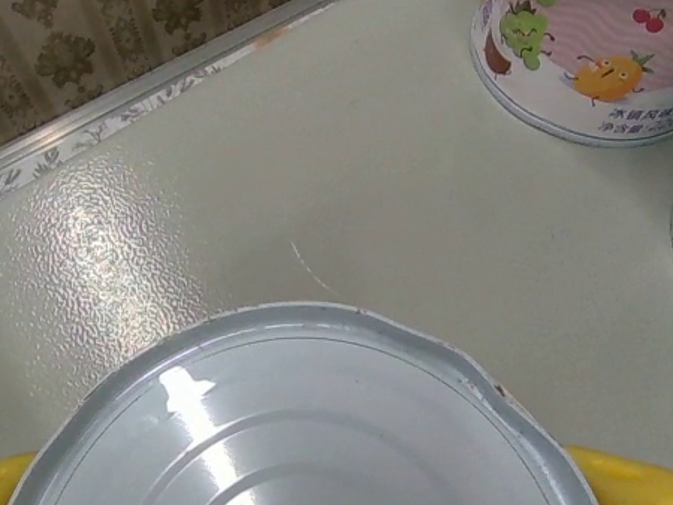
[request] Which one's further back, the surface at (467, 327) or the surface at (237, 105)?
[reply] The surface at (237, 105) is farther.
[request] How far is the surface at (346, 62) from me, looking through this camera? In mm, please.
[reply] It's roughly 184 mm from the lens.
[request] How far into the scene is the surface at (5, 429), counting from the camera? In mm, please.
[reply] Close to 131 mm.
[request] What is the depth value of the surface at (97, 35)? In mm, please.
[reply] 613 mm from the camera.
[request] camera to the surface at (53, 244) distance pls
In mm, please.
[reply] 152 mm.
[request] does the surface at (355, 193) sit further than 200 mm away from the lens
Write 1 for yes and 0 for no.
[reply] 0
